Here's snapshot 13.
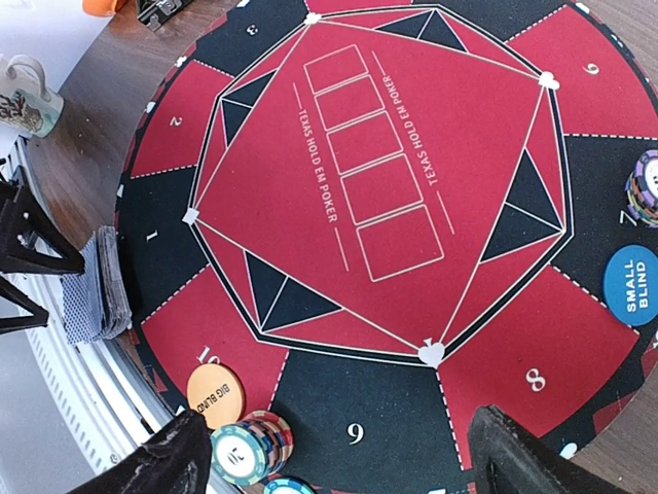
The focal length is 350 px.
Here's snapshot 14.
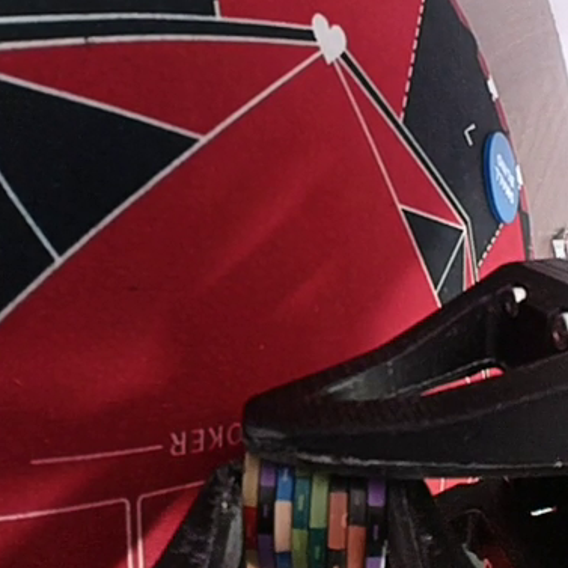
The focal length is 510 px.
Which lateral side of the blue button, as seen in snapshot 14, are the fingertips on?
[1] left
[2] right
1
